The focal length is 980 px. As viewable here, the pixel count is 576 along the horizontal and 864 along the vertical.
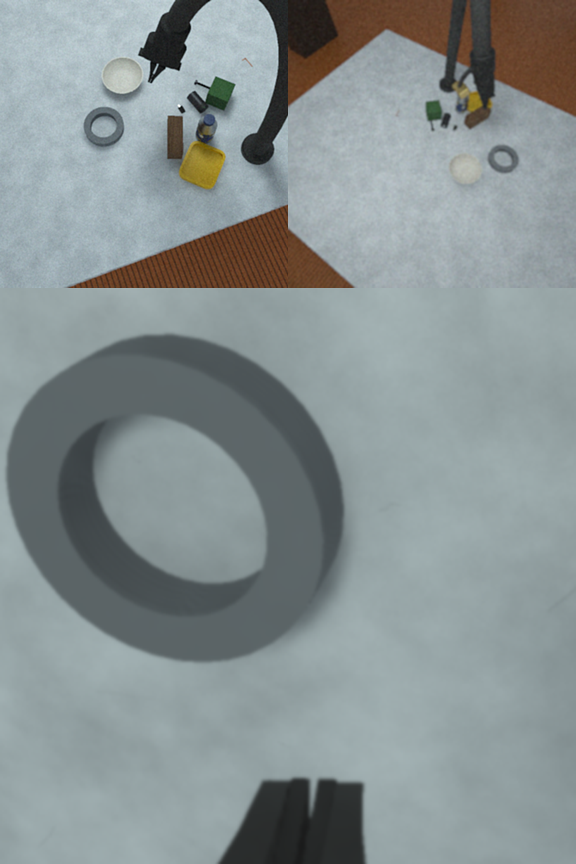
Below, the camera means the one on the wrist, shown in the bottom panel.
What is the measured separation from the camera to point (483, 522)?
0.322 meters

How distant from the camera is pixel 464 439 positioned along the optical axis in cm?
31.0

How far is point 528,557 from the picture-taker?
0.323m

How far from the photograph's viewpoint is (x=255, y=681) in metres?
0.390

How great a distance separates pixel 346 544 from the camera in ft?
1.130

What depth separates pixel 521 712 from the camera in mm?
355

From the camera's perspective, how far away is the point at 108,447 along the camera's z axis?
0.358 m

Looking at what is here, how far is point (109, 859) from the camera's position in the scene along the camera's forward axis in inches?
18.64

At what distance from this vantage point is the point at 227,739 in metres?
0.411
